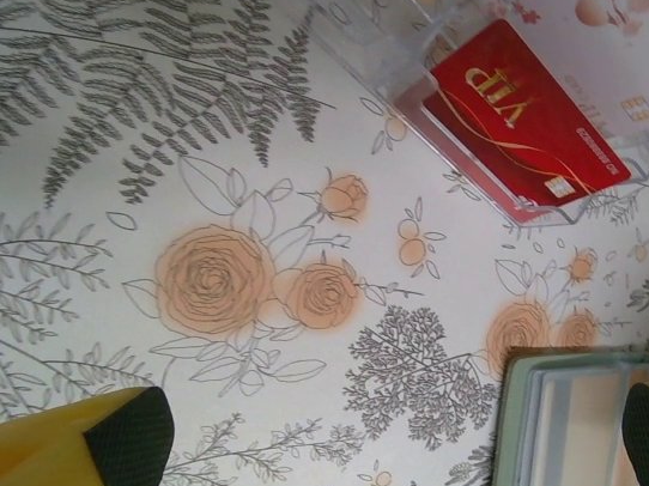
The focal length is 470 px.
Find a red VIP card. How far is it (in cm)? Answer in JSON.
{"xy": [527, 116], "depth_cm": 17.2}
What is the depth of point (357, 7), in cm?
17.8
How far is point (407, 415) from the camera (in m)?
0.208
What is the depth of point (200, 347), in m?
0.166
